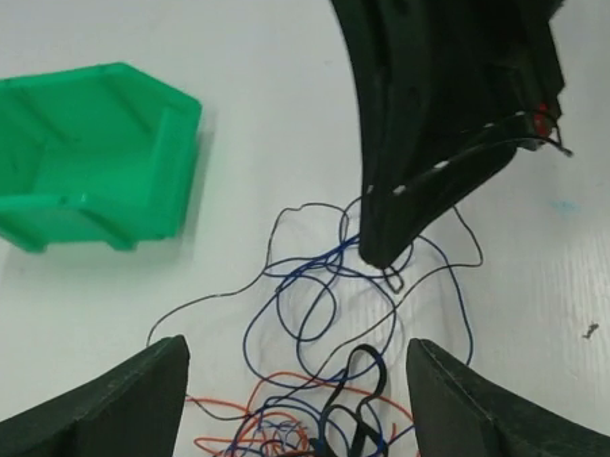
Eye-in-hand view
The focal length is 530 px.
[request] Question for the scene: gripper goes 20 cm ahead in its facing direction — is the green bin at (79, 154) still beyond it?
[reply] Yes
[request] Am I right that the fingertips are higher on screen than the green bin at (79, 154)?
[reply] No.
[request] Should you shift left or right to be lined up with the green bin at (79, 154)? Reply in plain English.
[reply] With respect to the fingers, the green bin at (79, 154) is located on the left.
